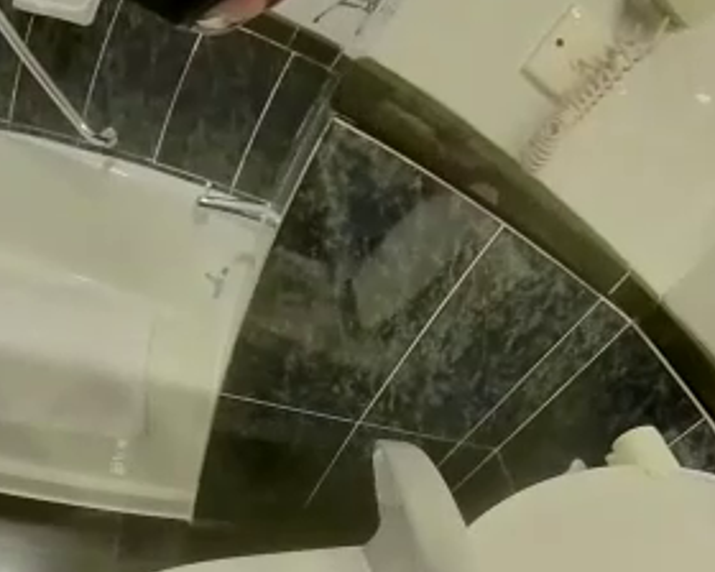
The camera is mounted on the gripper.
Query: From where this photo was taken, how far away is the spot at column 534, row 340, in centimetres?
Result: 59.0
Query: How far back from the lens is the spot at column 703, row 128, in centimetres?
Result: 39.9
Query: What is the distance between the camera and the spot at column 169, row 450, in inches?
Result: 26.6
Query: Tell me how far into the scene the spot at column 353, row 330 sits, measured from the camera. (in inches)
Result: 21.7
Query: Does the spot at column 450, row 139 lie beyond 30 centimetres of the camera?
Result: Yep.
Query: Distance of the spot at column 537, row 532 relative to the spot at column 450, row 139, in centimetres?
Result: 45.4
